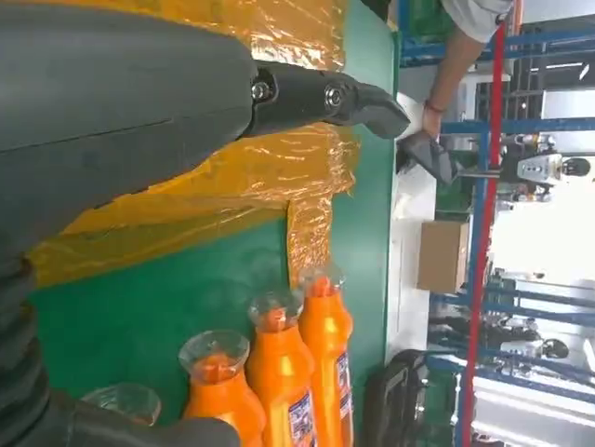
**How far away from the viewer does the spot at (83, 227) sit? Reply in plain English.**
Its depth is about 0.274 m.

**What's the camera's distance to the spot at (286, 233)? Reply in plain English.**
Close to 0.494 m.

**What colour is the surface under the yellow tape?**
Green

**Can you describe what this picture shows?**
A dark robot gripper reaches over a green work surface with shiny yellow-orange tape and a row of orange bottles, with blue racks, a cardboard box and a person's arm in the background.

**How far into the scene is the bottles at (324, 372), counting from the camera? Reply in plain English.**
It's about 0.489 m away.

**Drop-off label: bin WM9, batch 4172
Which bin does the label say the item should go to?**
Bin WM9

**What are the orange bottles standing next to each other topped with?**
Clear, cup-like caps

